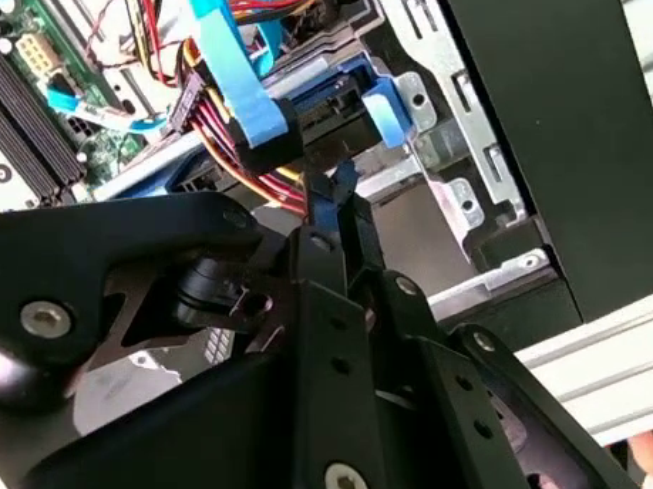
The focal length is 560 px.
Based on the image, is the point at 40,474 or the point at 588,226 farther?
the point at 588,226

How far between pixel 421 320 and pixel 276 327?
0.037m

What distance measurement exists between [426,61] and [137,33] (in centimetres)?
17.3

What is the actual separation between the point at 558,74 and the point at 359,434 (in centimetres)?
11.2

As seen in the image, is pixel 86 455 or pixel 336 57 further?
pixel 336 57

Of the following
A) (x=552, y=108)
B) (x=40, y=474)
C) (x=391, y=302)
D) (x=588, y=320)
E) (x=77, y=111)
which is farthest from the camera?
(x=77, y=111)

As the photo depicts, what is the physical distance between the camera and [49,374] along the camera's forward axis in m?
0.064

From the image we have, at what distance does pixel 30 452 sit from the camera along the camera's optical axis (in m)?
0.064

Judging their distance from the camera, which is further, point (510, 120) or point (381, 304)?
point (510, 120)

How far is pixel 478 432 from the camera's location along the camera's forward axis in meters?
0.088

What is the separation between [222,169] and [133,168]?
3.1cm

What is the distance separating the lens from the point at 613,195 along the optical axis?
0.159m

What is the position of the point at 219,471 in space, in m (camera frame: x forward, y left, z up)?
(0.065, 0.013, -0.027)

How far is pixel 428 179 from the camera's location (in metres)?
0.176

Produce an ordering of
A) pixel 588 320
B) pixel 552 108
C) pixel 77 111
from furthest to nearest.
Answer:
1. pixel 77 111
2. pixel 588 320
3. pixel 552 108

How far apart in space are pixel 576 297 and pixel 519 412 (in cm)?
7.5

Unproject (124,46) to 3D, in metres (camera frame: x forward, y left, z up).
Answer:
(0.283, 0.104, 0.102)

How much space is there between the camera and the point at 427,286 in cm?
19.6

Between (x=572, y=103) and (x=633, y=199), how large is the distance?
0.113 feet

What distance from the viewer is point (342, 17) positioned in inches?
10.49

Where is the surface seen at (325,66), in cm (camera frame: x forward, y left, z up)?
(16.8, 0.1, 5.3)

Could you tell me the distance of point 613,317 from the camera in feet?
1.271

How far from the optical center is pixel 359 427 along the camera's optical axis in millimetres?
74
